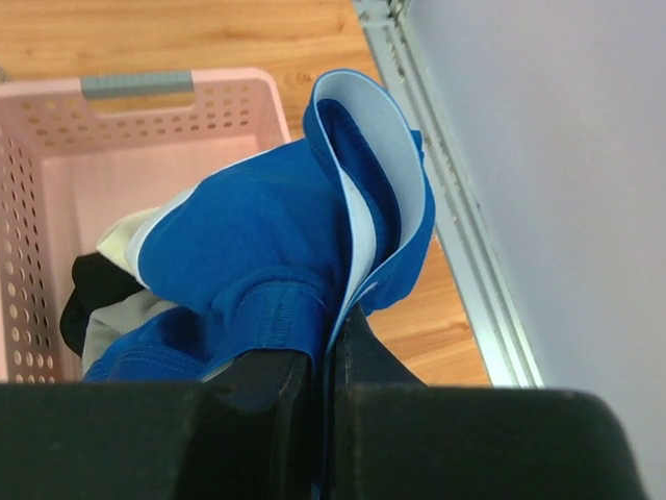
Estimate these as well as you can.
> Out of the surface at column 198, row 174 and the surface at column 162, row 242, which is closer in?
The nearer one is the surface at column 162, row 242.
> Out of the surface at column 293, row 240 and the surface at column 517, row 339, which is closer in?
The nearer one is the surface at column 293, row 240.
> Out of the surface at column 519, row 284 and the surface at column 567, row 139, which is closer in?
The nearer one is the surface at column 567, row 139.
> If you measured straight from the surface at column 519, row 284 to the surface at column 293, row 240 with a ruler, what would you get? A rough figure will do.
About 422 millimetres apart.
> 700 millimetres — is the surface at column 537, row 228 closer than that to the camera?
Yes.
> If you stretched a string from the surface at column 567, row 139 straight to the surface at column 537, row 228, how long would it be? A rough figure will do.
My estimate is 97 millimetres.
